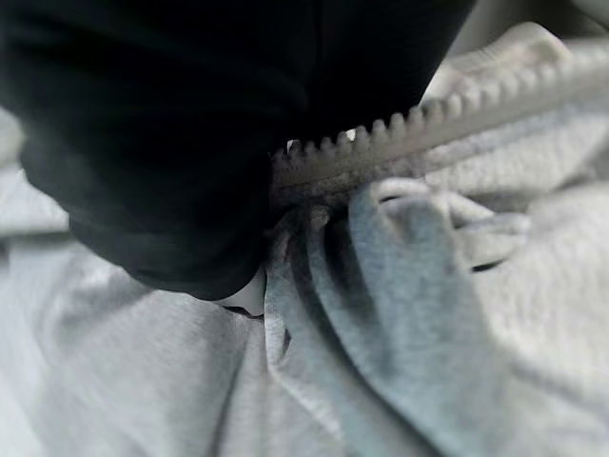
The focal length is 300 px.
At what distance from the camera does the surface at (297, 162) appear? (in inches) 3.0 in
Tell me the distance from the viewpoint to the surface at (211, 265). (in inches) 2.6 in
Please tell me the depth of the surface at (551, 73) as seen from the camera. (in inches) 2.9 in
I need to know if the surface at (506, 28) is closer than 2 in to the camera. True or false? False
